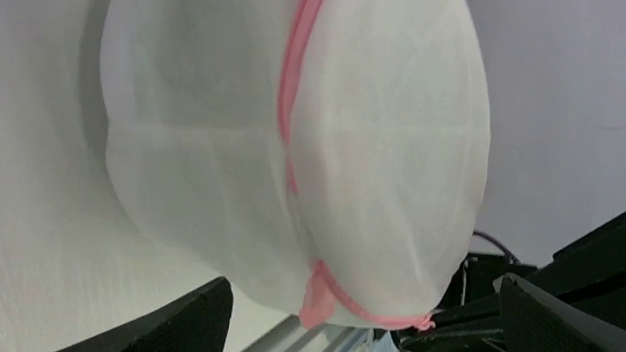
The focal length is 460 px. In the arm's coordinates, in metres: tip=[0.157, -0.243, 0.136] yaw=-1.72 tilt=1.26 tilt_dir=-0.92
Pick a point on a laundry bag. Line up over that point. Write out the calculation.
Laundry bag: pixel (295, 88)
Going straight down, the gripper lands at: (92, 251)
Gap right in the picture ≈ -0.011 m (measured parallel to the ground, though from here the point appears right of the landing spot)
Gap up in the picture ≈ 0.061 m
Picture right, in the arm's axes = (cos(yaw), sin(yaw)) = (cos(-1.72), sin(-1.72)) = (-0.149, -0.989)
Picture up, in the arm's axes = (-sin(yaw), cos(yaw)) = (0.989, -0.149)
Move = gap right · picture right + gap up · picture up = -0.011 · (-0.149, -0.989) + 0.061 · (0.989, -0.149) = (0.062, 0.002) m
Target = tip + move = (0.157, -0.243) + (0.062, 0.002) = (0.219, -0.241) m
Distance to move = √(0.062² + 0.002²) = 0.062 m
Lined up before moving (within 0.02 m)? 0.062 ≥ 0.02, so no
